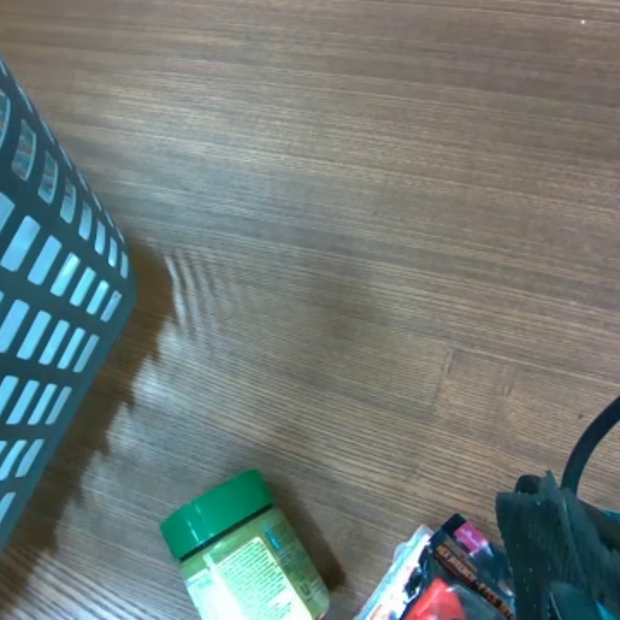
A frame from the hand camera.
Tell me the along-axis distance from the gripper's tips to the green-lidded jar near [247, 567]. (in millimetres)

Still 126 millimetres.

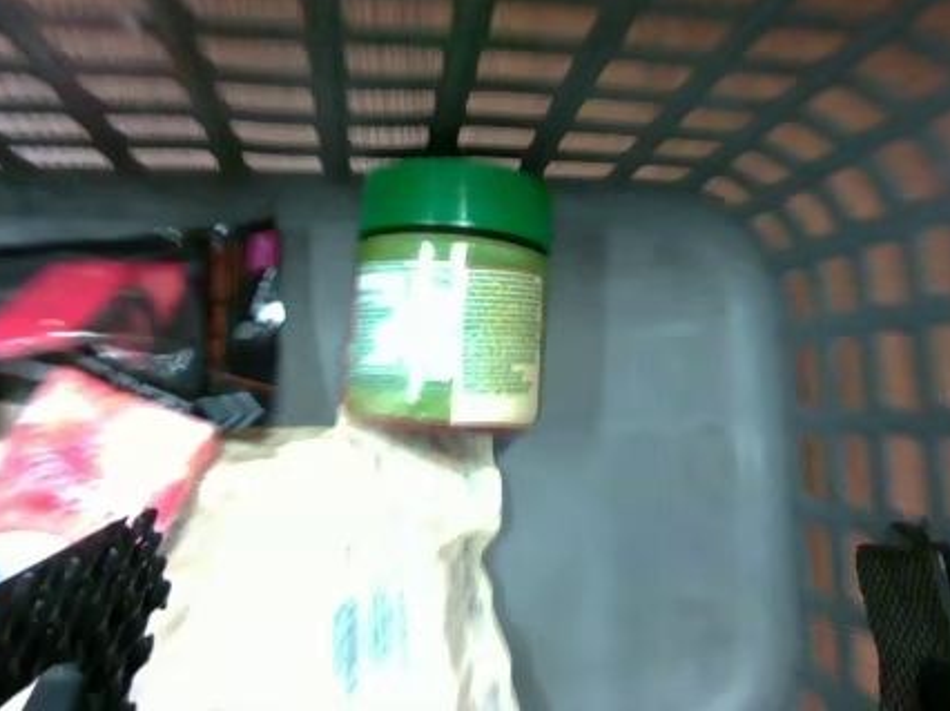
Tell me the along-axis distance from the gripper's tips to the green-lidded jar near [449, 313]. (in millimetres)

Still 122 millimetres.

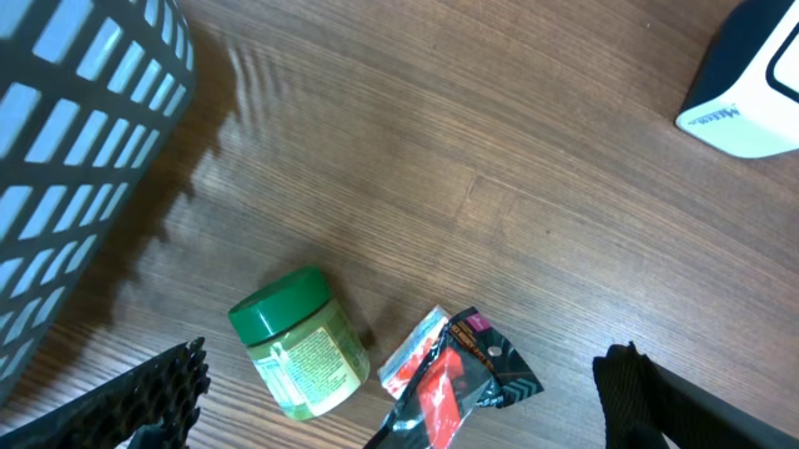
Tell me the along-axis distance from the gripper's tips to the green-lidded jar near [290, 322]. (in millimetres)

Still 122 millimetres.

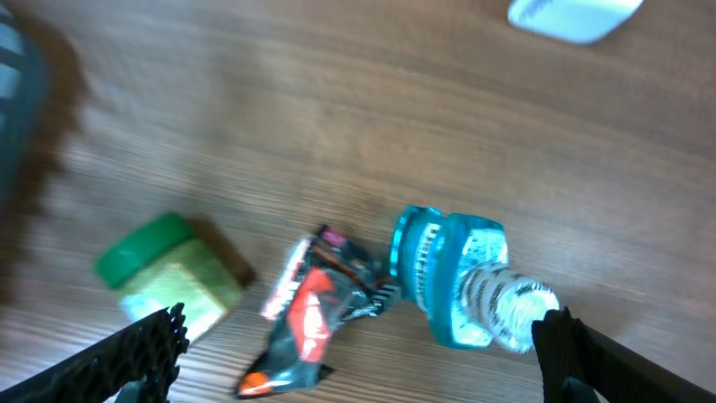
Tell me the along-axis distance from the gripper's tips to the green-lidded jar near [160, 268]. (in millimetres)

Still 122 millimetres.

